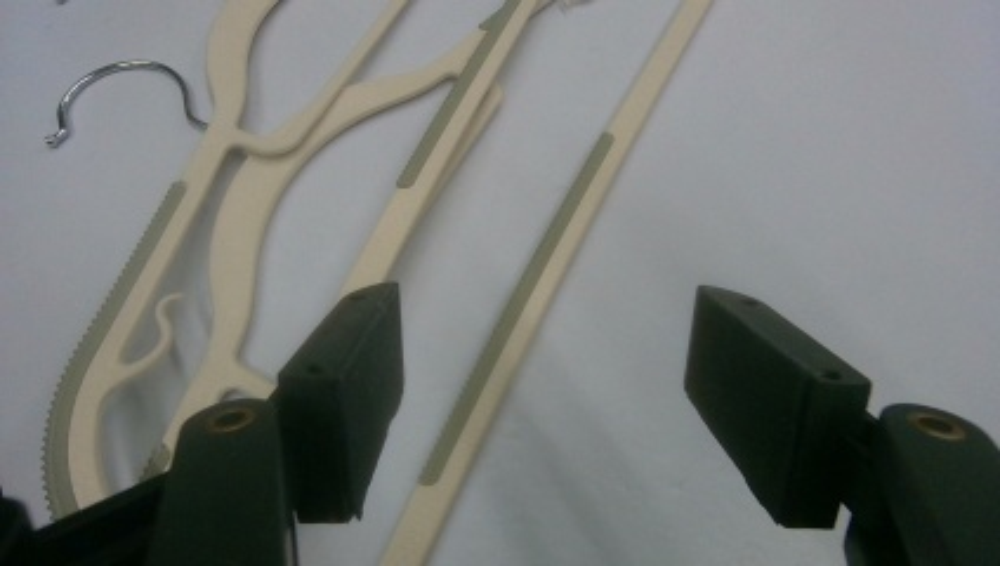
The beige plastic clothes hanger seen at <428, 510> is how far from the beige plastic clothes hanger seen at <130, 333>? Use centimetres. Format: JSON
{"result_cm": 10.4}
